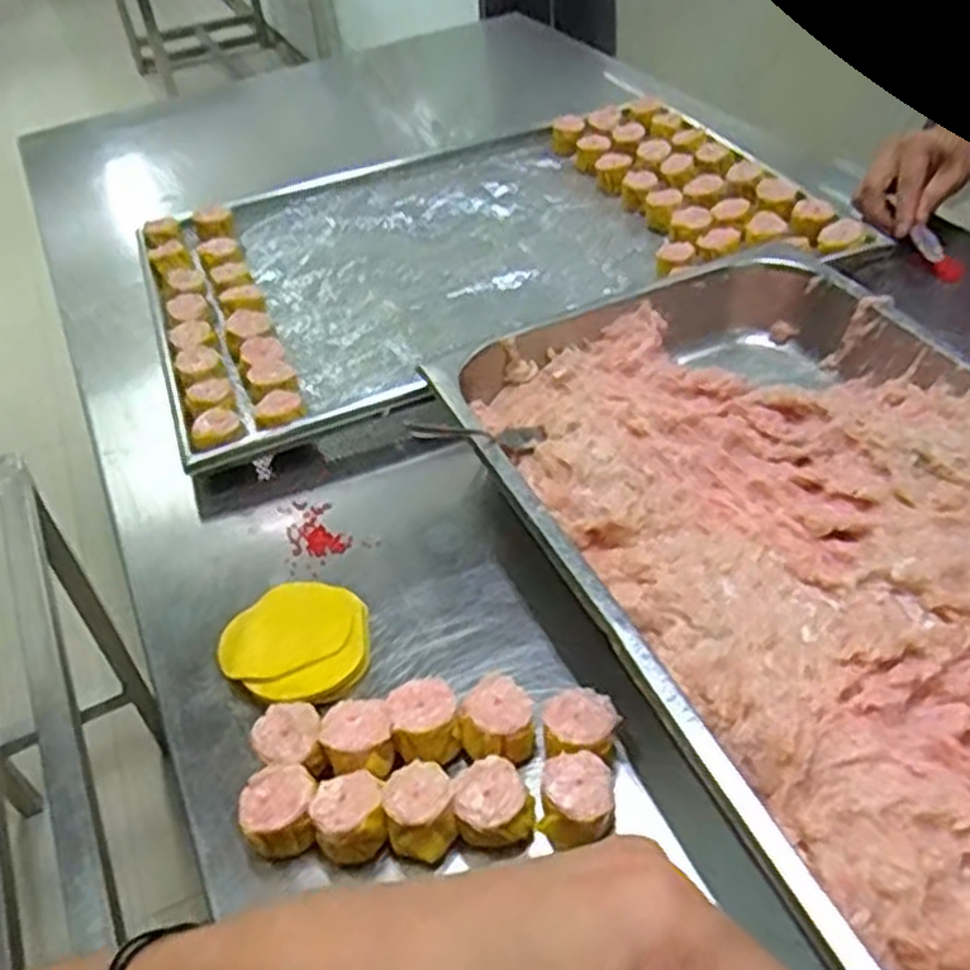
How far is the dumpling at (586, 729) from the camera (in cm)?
46.5
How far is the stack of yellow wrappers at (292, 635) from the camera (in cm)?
53.6
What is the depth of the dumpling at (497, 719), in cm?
47.5
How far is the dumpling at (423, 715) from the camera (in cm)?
47.5
